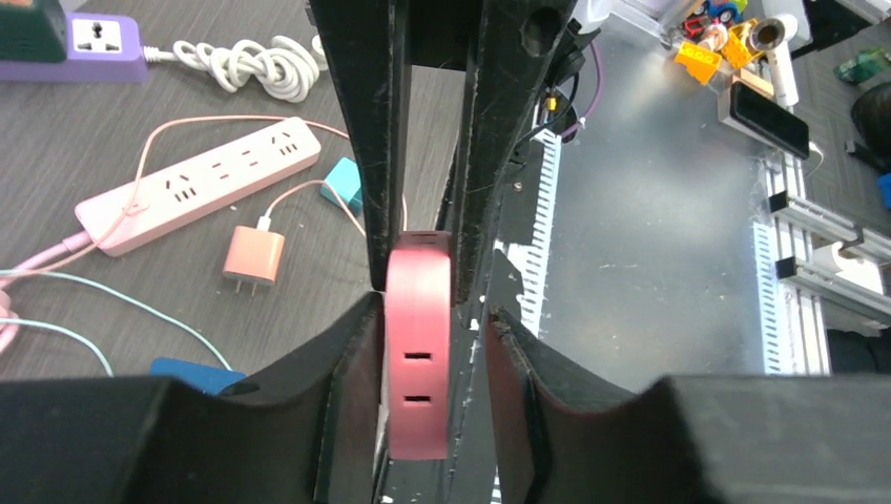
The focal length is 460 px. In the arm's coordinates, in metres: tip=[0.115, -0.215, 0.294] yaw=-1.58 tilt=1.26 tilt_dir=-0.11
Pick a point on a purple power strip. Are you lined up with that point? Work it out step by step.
Purple power strip: at (87, 67)
Going straight down, the gripper lands at: (435, 309)
Error right in the picture ≈ -0.242 m
Error up in the picture ≈ 0.258 m
Picture right, in the arm's axes = (cos(yaw), sin(yaw)) = (cos(-1.58), sin(-1.58)) = (-0.009, -1.000)
Picture up, in the arm's axes = (-sin(yaw), cos(yaw)) = (1.000, -0.009)
Move = error right · picture right + error up · picture up = -0.242 · (-0.009, -1.000) + 0.258 · (1.000, -0.009) = (0.260, 0.240) m
Target = tip + move = (0.115, -0.215) + (0.260, 0.240) = (0.375, 0.025) m
Distance to move = √(0.260² + 0.240²) = 0.354 m
Lined up (within 0.02 m)? 0.354 ≥ 0.02, so no
